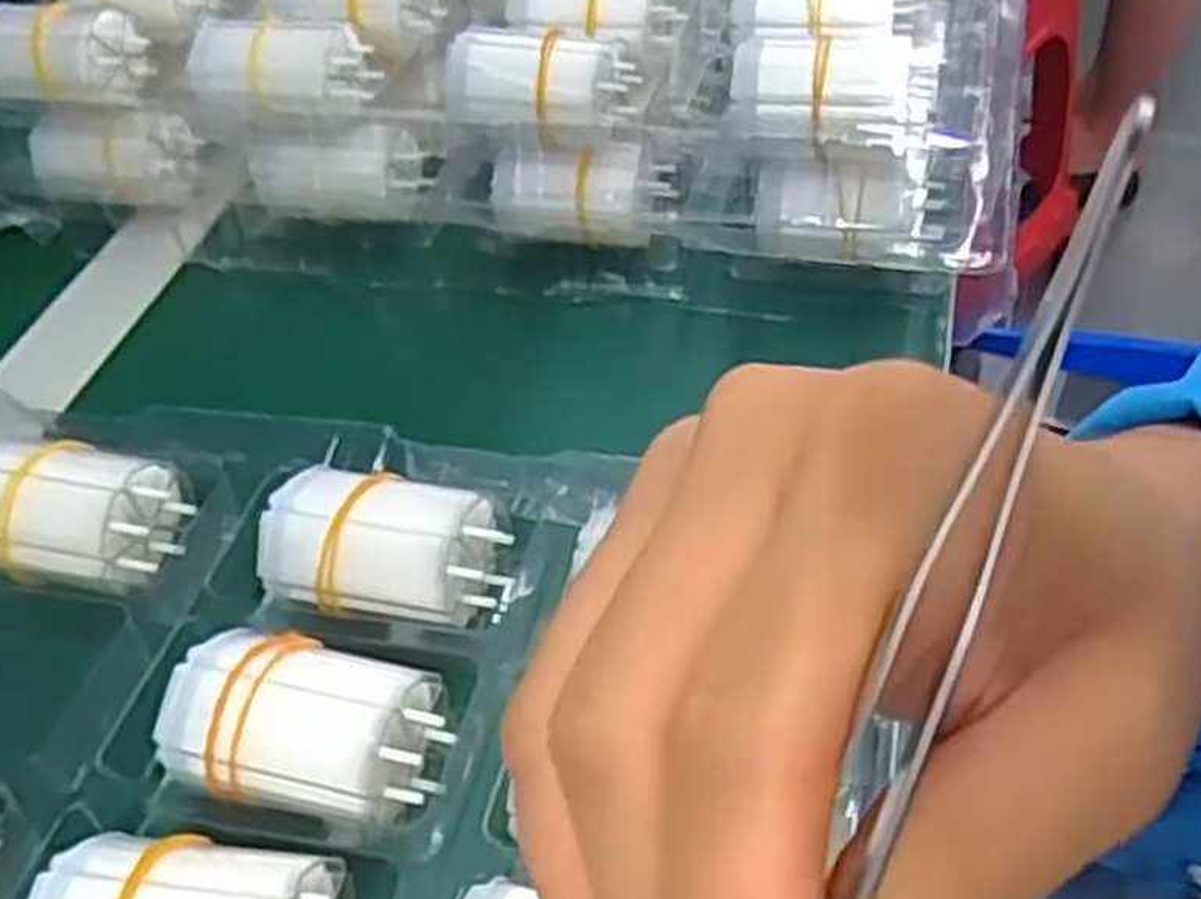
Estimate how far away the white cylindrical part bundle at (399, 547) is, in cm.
32.0
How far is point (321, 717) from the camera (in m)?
0.267
